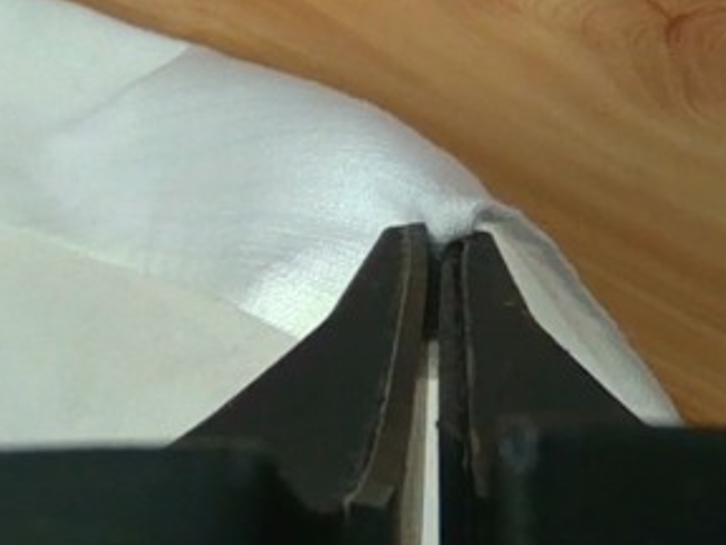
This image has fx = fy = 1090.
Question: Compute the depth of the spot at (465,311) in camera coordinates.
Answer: Depth: 0.113 metres.

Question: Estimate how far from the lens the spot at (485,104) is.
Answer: Estimated at 0.356 metres.

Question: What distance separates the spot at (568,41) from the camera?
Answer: Around 0.348 metres.

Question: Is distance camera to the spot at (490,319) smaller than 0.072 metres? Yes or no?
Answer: No.

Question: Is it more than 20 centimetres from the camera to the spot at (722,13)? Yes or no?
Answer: Yes.

